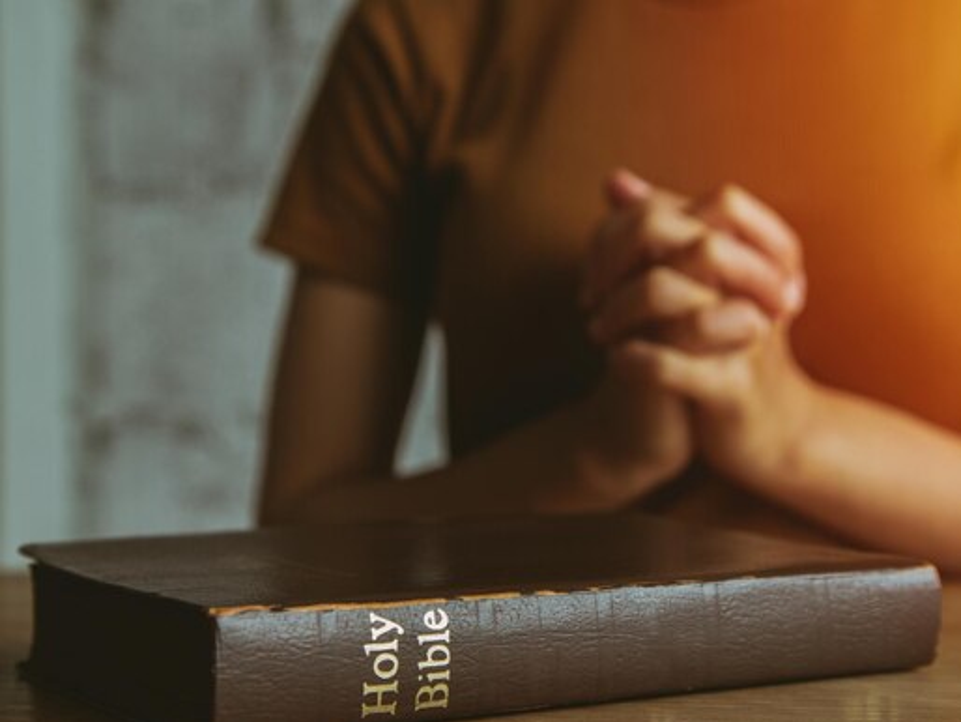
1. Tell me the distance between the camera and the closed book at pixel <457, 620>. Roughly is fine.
0.59 m
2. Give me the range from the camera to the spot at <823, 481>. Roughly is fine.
0.87 m
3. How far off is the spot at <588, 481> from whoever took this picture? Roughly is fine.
0.88 m
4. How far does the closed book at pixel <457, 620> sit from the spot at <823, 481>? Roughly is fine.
0.31 m
